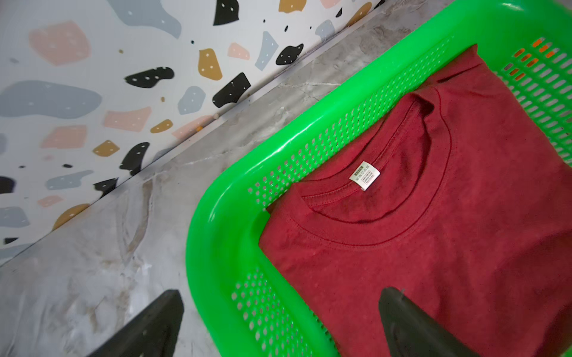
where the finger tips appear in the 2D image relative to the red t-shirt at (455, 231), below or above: below
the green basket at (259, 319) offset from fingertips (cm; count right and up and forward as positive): (-1.8, -6.4, +2.8)
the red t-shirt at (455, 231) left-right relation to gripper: right
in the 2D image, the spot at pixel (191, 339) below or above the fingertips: below
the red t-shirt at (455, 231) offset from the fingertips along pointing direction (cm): 8.3
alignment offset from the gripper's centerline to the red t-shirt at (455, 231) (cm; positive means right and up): (+15.9, -3.2)
